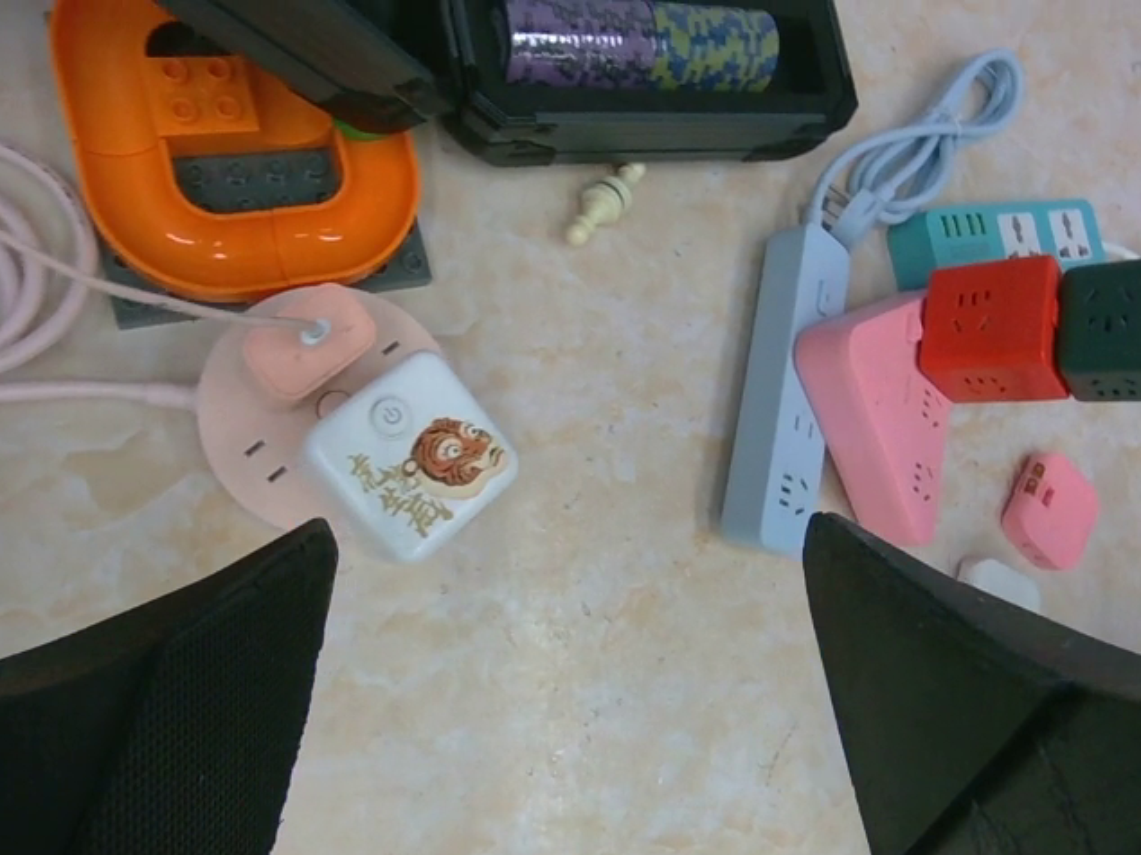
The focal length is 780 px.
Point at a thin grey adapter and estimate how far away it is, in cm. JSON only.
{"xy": [801, 292], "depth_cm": 39.6}
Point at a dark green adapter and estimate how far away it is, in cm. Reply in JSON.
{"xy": [1136, 305], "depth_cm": 35.7}
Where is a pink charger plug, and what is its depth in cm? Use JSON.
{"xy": [1051, 504], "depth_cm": 47.9}
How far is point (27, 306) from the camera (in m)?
0.28
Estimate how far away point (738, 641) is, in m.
0.40
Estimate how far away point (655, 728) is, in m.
0.37
